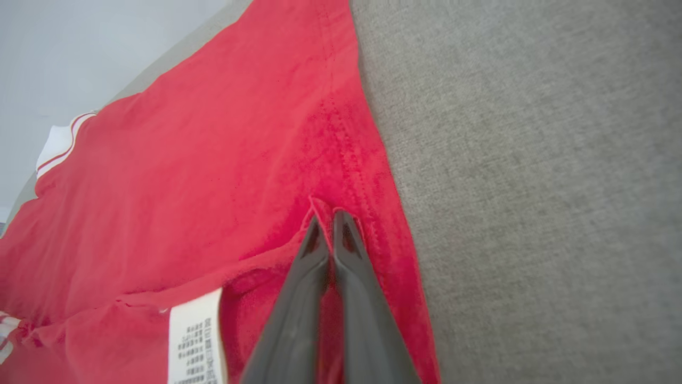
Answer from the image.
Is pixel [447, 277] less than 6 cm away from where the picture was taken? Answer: no
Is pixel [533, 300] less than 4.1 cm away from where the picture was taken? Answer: no
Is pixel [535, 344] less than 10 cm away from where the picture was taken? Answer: yes
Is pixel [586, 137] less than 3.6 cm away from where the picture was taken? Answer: no
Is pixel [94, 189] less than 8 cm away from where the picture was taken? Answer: no
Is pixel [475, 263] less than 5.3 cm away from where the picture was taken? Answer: no
